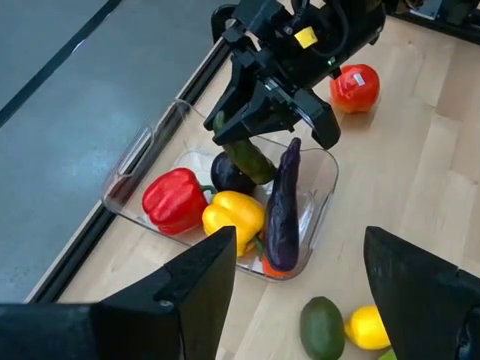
Tell me how long the dark purple eggplant at x=282, y=216 is, end to end.
[a] 4 inches
[b] 6 inches
b
Does the dark purple eggplant at x=282, y=216 surpass 3 inches in width?
[a] Yes
[b] No
b
